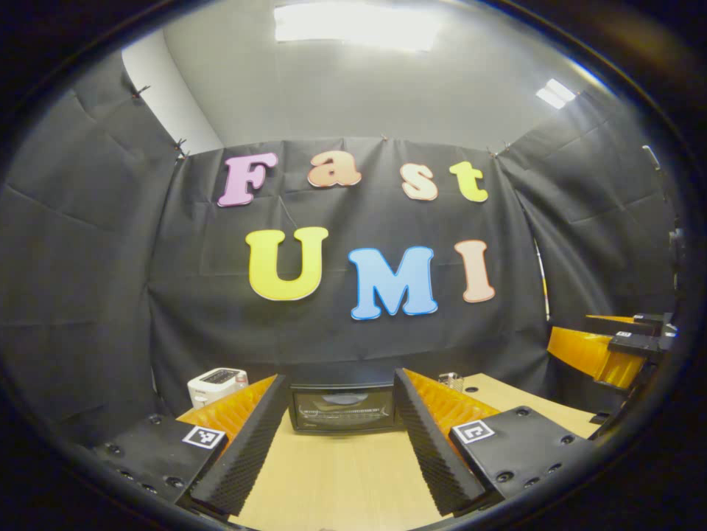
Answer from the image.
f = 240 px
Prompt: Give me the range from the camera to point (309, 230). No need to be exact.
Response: Approximately 1.01 m

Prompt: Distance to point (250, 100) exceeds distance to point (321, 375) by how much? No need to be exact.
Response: Approximately 0.93 m

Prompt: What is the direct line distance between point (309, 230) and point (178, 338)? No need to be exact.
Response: Approximately 0.85 m

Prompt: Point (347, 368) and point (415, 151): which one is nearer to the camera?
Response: Point (347, 368)

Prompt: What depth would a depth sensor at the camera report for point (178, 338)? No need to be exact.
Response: Approximately 0.82 m

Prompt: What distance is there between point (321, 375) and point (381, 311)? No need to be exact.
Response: Approximately 0.39 m

